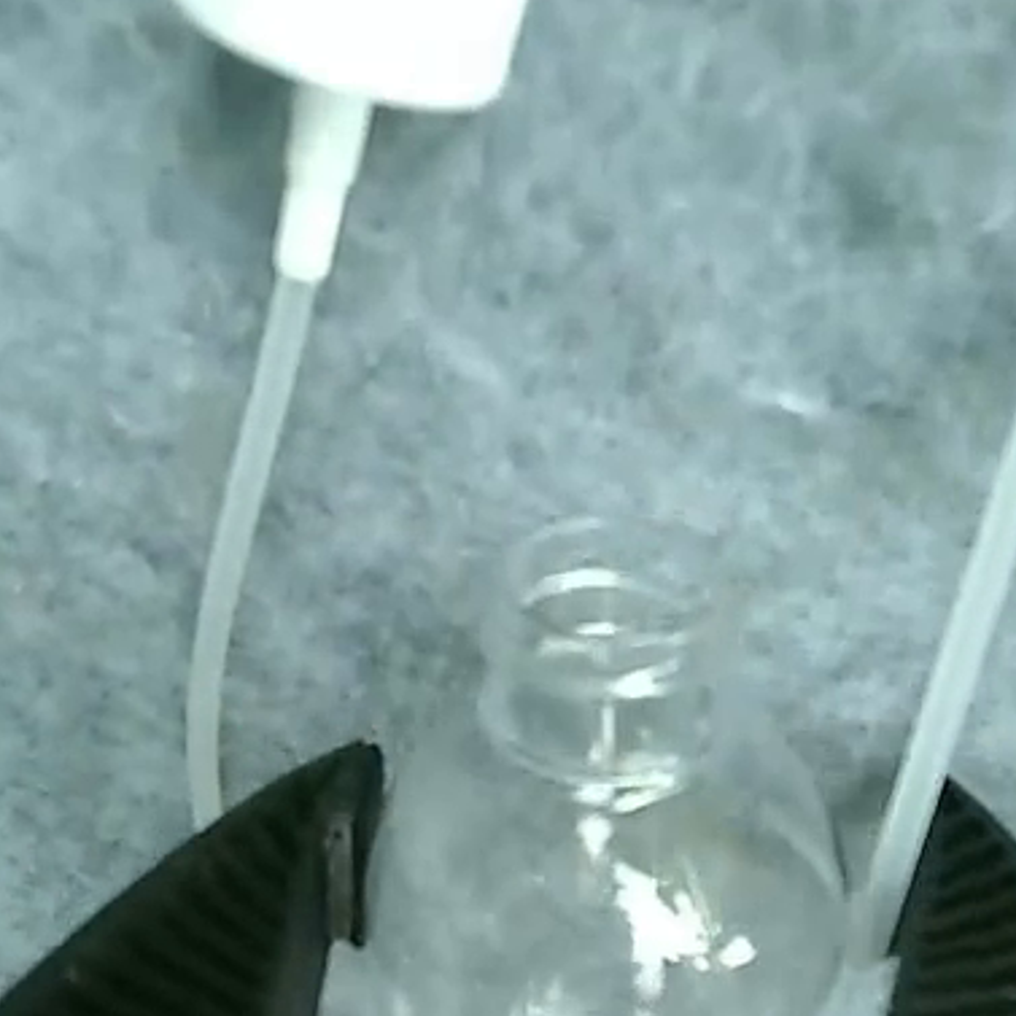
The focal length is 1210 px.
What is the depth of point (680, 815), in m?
0.115
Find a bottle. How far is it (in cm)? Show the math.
Location: (605, 882)
Opposite edges: (375, 862), (834, 862)
Span in pixels = 834 - 375 = 459 px
True span ≈ 4.4 cm
Distance = focal length · true span / span in pixels = 1210 · 4.4 / 459 = 11.6 cm
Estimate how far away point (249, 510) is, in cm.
11.5
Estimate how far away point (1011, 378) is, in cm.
10.2
